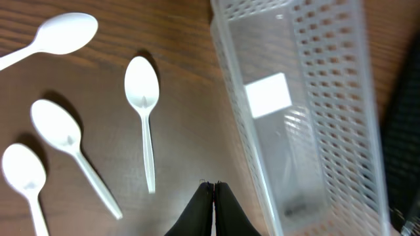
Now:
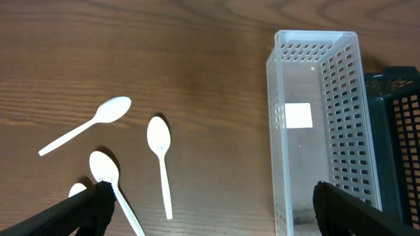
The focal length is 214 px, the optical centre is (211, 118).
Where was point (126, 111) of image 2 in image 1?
[91, 40]
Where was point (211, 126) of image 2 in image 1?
[218, 80]
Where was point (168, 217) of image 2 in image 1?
[150, 191]
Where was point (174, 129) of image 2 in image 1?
[165, 77]
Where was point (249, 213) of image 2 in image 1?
[247, 189]
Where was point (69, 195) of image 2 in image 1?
[3, 160]
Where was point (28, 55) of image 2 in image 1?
out of view
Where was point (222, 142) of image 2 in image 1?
[228, 103]
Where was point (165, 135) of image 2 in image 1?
[151, 85]
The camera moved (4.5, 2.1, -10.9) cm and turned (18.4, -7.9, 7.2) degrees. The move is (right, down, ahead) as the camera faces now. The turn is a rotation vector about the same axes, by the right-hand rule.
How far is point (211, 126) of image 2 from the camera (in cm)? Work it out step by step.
Match in image 1: (218, 80)
Lens distortion: small
Without the rotation = (218, 80) rotated by (-18.4, 7.9, -7.2) degrees = (247, 147)
Shift in x = 247 − 211 = 36 px
Pixels from centre = 247 − 211 = 36 px
Depth = (focal length × move right − pixels from centre × move ahead) / shift = (214 × 4.5 − 36 × (-10.9)) / 36 = (963 − (-392.4)) / 36 = 1355.4 / 36 = 37.7 cm
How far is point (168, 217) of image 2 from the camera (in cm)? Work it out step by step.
Match in image 1: (150, 191)
Lens distortion: small
Without the rotation = (150, 191) rotated by (-18.4, 7.9, -7.2) degrees = (188, 284)
Shift in y = 284 − 217 = 67 px
Pixels from centre = 284 − 118 = 166 px
Depth = (focal length × move down − pixels from centre × move ahead) / shift = (214 × 2.1 − 166 × (-10.9)) / 67 = (449.4 − (-1809.4)) / 67 = 2258.8 / 67 = 33.7 cm
